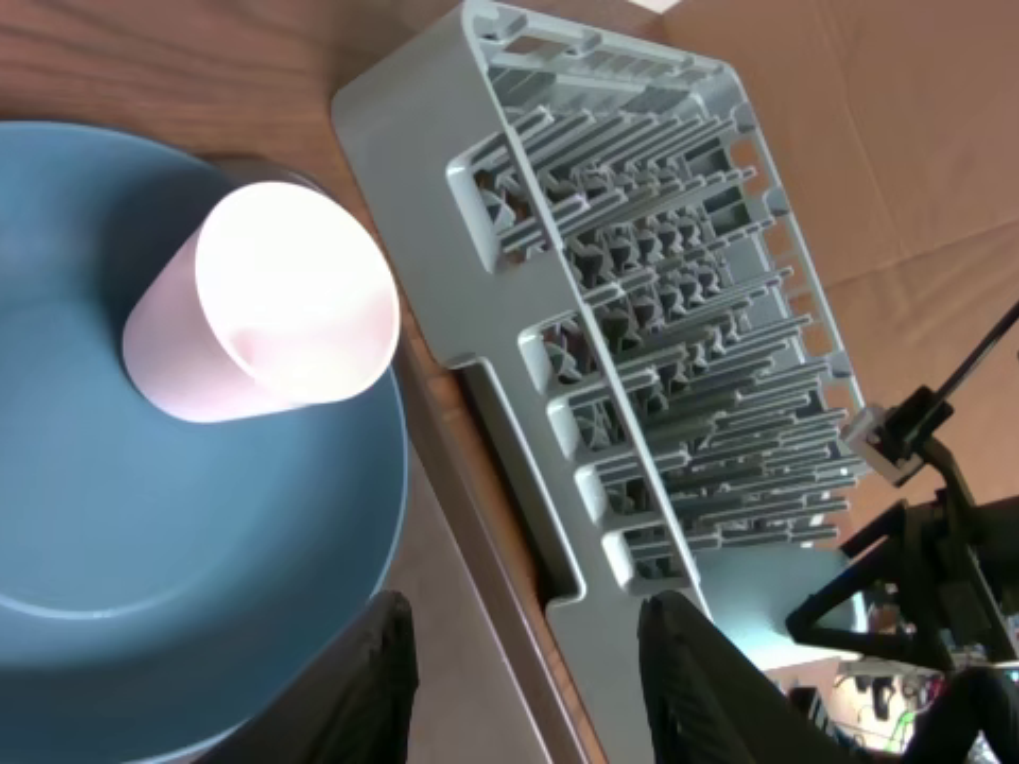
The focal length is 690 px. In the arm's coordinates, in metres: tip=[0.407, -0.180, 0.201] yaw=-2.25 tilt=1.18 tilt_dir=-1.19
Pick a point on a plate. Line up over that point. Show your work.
Plate: at (117, 559)
Spot straight below the gripper: (33, 681)
Gap right in the picture: about 0.017 m
Gap up in the picture: about 0.042 m
Picture right, in the arm's axes = (cos(yaw), sin(yaw)) = (cos(-2.25), sin(-2.25)) = (-0.628, -0.778)
Picture up, in the arm's axes = (-sin(yaw), cos(yaw)) = (0.778, -0.628)
Move = gap right * picture right + gap up * picture up = 0.017 * (-0.628, -0.778) + 0.042 * (0.778, -0.628) = (0.022, -0.040) m
Goal = tip + move = (0.407, -0.180) + (0.022, -0.040) = (0.429, -0.220) m
Length of the move = sqrt(0.022^2 + (-0.040)^2) = 0.046 m
Lined up before the move (within 0.02 m)? 0.046 >= 0.02, so no
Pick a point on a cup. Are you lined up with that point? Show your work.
Cup: at (306, 310)
Spot straight below the gripper: (33, 681)
Gap right in the picture: about 0.034 m
Gap up in the picture: about 0.128 m
Picture right, in the arm's axes = (cos(yaw), sin(yaw)) = (cos(-2.25), sin(-2.25)) = (-0.628, -0.778)
Picture up, in the arm's axes = (-sin(yaw), cos(yaw)) = (0.778, -0.628)
Move = gap right * picture right + gap up * picture up = 0.034 * (-0.628, -0.778) + 0.128 * (0.778, -0.628) = (0.078, -0.107) m
Goal = tip + move = (0.407, -0.180) + (0.078, -0.107) = (0.485, -0.287) m
Length of the move = sqrt(0.078^2 + (-0.107)^2) = 0.132 m
Lined up (within 0.02 m)? 0.132 >= 0.02, so no
